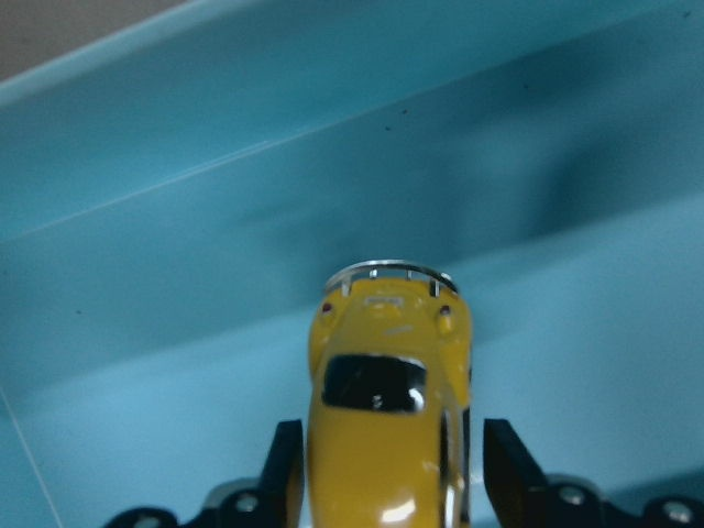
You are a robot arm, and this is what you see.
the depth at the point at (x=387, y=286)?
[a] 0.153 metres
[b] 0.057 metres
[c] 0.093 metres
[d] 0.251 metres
a
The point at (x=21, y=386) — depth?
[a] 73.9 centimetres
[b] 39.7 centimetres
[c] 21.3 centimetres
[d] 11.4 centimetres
c
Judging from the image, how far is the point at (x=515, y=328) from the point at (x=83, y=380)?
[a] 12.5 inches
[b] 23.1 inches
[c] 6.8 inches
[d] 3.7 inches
c
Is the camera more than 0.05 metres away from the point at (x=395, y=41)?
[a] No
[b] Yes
b
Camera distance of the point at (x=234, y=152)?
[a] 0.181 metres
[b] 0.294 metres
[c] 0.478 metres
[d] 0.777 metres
a
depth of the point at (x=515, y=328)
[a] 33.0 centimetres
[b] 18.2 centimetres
b
